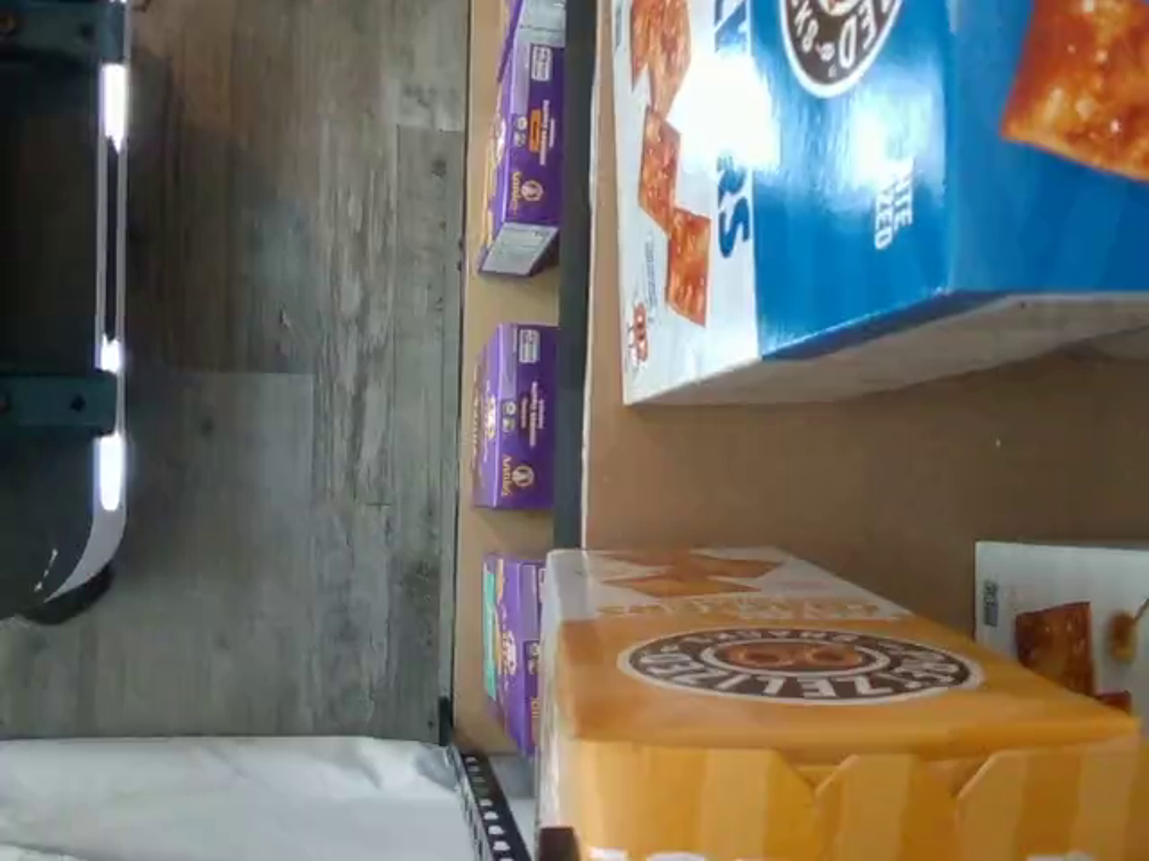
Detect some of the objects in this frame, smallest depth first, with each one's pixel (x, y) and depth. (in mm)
- blue cracker box: [819, 200], 195 mm
- purple box: [514, 384], 803 mm
- purple box: [517, 582], 807 mm
- purple box: [521, 216], 812 mm
- blue cracker box: [491, 621], 931 mm

